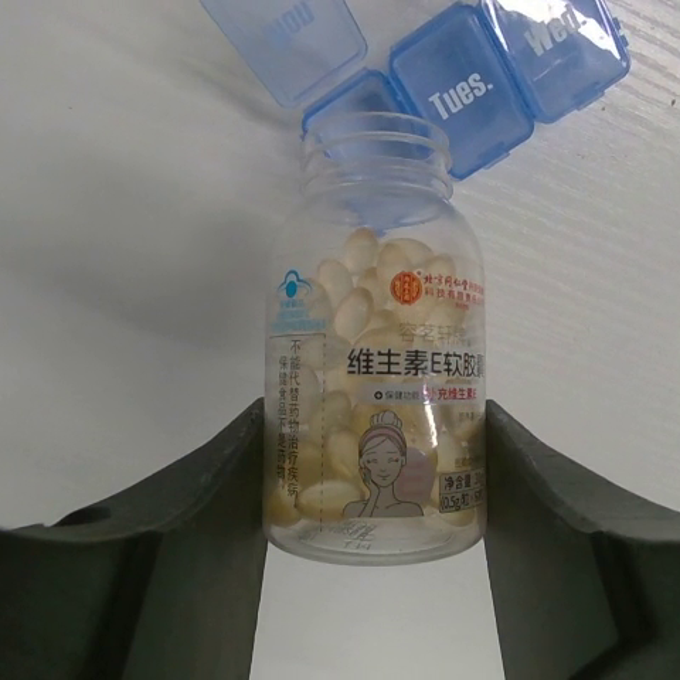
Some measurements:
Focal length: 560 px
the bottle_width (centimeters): 4.7
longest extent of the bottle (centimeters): 9.2
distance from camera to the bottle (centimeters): 10.8
